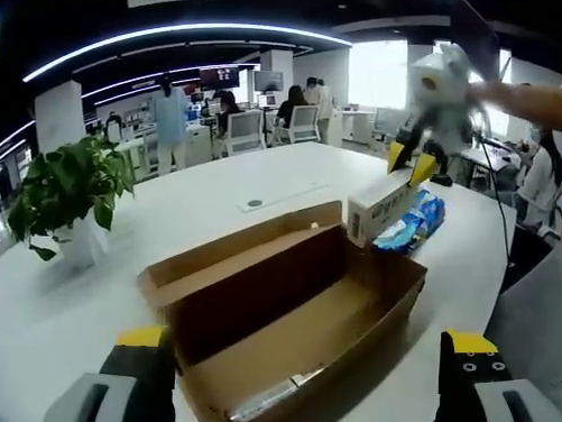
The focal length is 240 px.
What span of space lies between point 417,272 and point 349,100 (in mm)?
5380

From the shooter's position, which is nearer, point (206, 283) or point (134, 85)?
point (206, 283)

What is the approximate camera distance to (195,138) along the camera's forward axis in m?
2.843

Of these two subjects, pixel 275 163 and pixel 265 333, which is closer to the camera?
pixel 265 333

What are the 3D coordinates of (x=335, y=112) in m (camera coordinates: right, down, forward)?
(0.920, -1.729, 3.810)

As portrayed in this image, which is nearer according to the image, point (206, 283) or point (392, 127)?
point (206, 283)

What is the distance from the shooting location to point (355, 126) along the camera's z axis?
4.421 metres

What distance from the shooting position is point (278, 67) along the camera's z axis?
522.9 cm

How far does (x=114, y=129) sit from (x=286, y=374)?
17.872 feet

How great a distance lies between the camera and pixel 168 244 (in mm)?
499

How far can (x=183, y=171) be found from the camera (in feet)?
3.327

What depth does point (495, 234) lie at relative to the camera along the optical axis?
0.428 metres

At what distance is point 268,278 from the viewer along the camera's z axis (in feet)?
0.988

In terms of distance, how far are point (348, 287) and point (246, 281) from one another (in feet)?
0.541

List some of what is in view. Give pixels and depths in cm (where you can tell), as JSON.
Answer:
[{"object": "blue-and-white soft packet", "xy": [415, 221], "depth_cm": 41.8}, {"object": "shoe box", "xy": [286, 318], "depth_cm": 30.7}, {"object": "potted plant", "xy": [68, 195]}, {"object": "white table", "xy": [220, 184], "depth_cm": 80.7}]

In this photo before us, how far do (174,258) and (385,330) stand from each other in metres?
0.341

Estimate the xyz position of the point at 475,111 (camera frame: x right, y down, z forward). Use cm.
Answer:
(26.5, -14.7, 22.6)

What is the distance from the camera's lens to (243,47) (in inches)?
193.47
